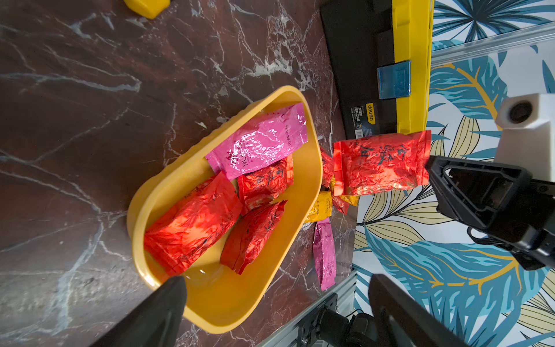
Input: Give the horizontal offset in the image from the fingertips to the red tea bag at (x=189, y=228). Tell me briefly.
Output: Approximately 83 millimeters left.
Input: Is the fingertip distance to the shallow yellow plastic storage box at (x=224, y=295) shorter than 200 millimeters?
Output: Yes
Input: how far till the fingertips are even with the red tea bag at (x=189, y=228)
Tell me briefly.
Output: The red tea bag at (x=189, y=228): 81 millimeters.
